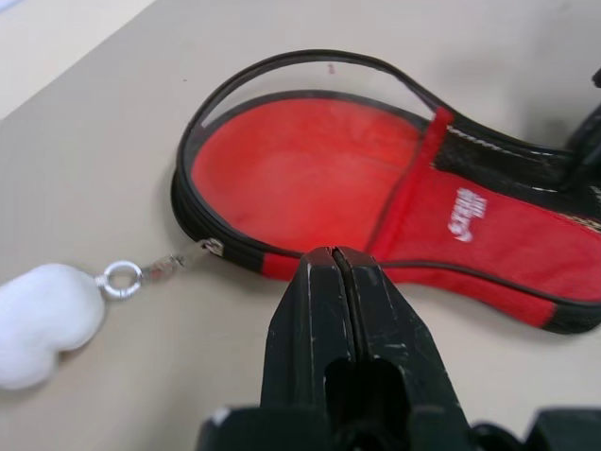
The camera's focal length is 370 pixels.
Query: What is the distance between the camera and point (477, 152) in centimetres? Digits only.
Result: 21.9
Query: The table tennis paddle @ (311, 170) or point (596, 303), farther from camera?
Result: table tennis paddle @ (311, 170)
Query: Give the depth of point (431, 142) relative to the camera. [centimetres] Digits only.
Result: 22.0
